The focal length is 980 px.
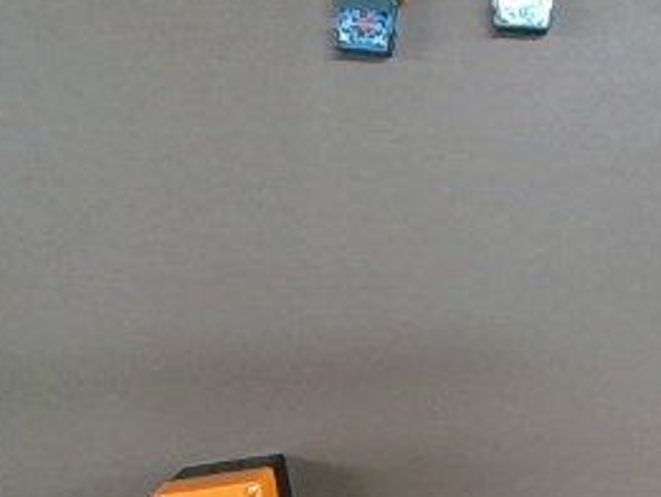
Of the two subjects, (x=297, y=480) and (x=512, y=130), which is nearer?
(x=512, y=130)

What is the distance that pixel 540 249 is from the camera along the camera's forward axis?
62.3 cm

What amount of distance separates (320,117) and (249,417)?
20.2 cm

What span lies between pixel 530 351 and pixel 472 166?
12.6cm

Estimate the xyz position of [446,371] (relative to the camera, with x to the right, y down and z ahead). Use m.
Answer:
(0.077, 0.081, 0.640)

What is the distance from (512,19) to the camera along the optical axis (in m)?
0.59

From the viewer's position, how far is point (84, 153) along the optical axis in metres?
0.68

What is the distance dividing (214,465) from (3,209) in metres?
0.22

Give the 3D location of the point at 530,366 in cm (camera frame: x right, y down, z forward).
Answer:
(13.0, 7.7, 62.9)

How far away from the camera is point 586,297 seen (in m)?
0.62

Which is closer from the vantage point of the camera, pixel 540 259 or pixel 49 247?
pixel 540 259

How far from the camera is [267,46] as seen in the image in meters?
0.65

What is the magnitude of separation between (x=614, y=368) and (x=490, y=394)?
8.3 cm

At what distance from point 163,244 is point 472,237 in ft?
0.66

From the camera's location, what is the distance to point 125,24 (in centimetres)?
66.4

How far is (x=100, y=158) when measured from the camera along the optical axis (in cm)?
67.4

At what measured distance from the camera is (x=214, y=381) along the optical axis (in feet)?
2.20

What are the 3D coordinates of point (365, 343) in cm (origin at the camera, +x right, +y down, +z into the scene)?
(2.4, 6.3, 65.0)

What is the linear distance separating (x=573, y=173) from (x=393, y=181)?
0.12m

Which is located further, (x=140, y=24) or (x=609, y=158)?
(x=140, y=24)

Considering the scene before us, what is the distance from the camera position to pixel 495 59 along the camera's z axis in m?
0.62
